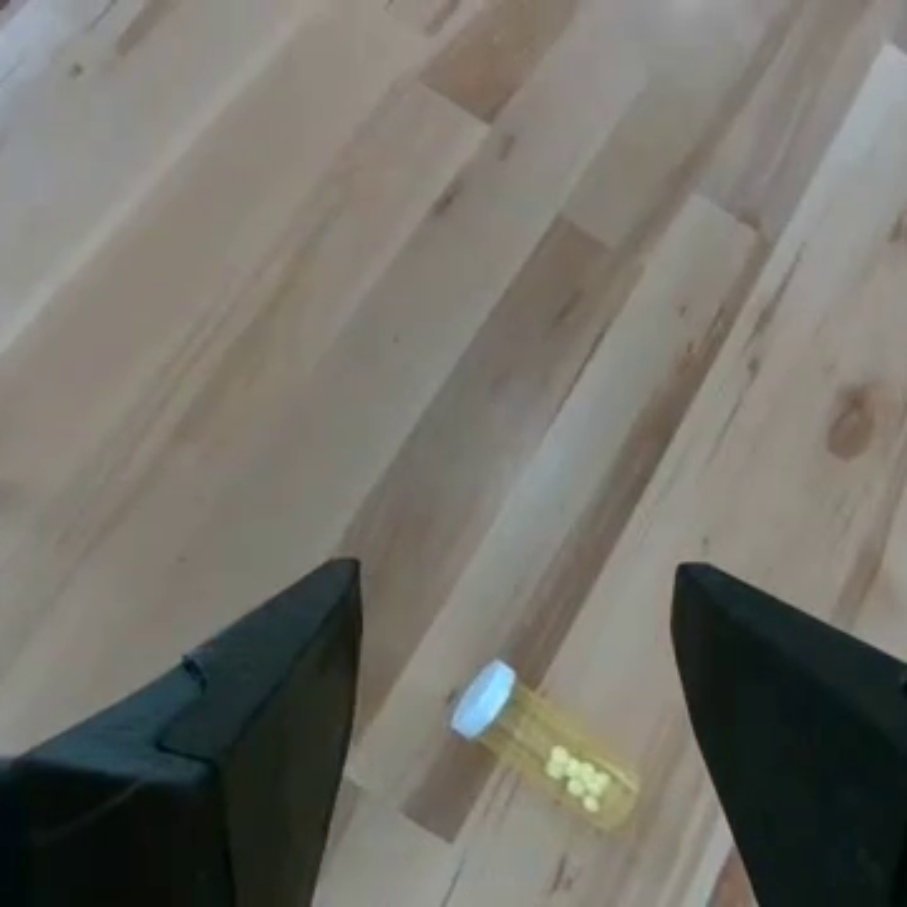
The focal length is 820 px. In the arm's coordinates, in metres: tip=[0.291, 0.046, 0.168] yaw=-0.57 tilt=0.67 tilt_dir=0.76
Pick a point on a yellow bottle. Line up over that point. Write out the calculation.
Yellow bottle: pixel (507, 716)
Going straight down, the gripper lands at: (392, 670)
Error right in the image ≈ 0.041 m
Error up in the image ≈ -0.015 m
Image right, in the arm's axes = (cos(yaw), sin(yaw)) = (cos(-0.57), sin(-0.57)) = (0.842, -0.540)
Image up, in the arm's axes = (-sin(yaw), cos(yaw)) = (0.540, 0.842)
Move = error right × image right + error up × image up = 0.041 × (0.842, -0.540) + (-0.015) × (0.540, 0.842) = (0.026, -0.035) m
Target = tip + move = (0.291, 0.046) + (0.026, -0.035) = (0.317, 0.011) m
Length of the move = √(0.026² + (-0.035)²) = 0.044 m
Lined up to begin with (within 0.02 m)? 0.044 ≥ 0.02, so no
